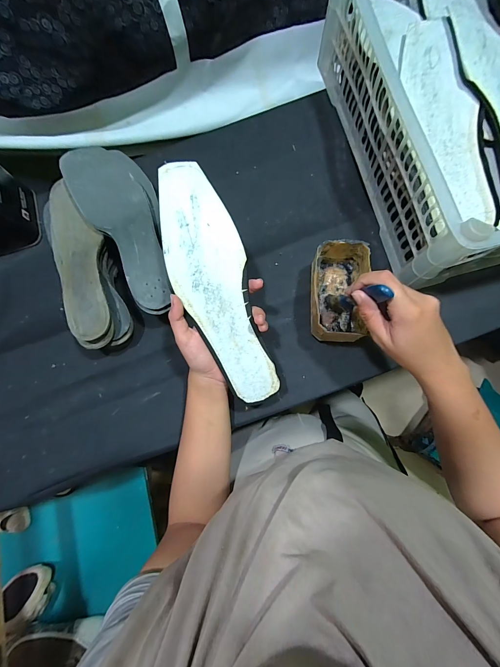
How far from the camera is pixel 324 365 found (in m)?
0.40

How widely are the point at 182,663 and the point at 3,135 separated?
832mm

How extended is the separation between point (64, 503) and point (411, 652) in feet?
2.41

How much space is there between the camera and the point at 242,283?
0.32 meters

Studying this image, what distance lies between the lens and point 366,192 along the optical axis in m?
0.44

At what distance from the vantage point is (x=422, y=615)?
163 mm

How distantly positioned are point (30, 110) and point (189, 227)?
1.569ft

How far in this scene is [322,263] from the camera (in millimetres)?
415

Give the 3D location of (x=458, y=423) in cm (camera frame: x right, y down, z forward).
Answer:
(20.3, 8.7, 27.4)

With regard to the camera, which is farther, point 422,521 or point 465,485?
point 465,485

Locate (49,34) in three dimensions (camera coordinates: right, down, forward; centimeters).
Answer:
(-29.7, -44.3, 41.4)

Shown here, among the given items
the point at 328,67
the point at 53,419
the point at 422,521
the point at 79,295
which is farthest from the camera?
the point at 328,67

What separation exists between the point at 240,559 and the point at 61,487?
33.4cm

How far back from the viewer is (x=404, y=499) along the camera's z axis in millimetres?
224

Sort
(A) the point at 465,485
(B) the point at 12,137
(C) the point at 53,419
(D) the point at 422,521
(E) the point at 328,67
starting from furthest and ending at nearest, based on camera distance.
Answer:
(B) the point at 12,137
(E) the point at 328,67
(C) the point at 53,419
(A) the point at 465,485
(D) the point at 422,521

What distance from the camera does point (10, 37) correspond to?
0.42 meters

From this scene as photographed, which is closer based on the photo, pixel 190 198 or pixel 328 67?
pixel 190 198

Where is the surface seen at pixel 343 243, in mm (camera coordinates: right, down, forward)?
(121, -117, 363)

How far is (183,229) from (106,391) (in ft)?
0.88

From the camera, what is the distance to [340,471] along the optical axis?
0.854 feet

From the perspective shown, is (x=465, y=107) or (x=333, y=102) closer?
(x=465, y=107)

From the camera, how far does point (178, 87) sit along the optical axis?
59.0 centimetres

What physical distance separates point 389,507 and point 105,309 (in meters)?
0.37
